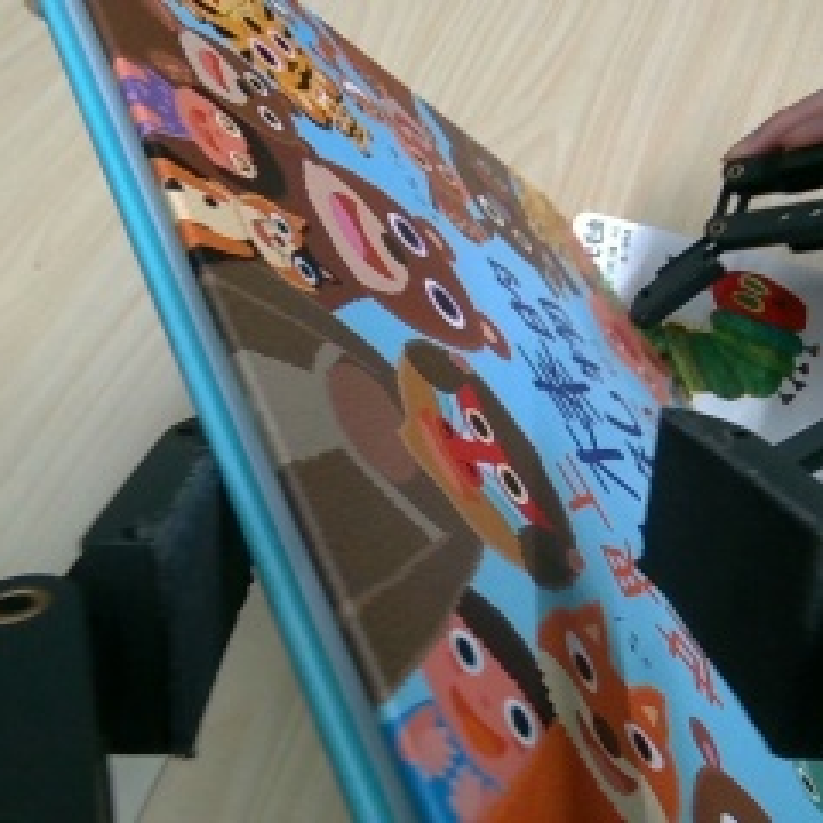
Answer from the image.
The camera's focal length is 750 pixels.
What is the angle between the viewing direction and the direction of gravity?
About 25°.
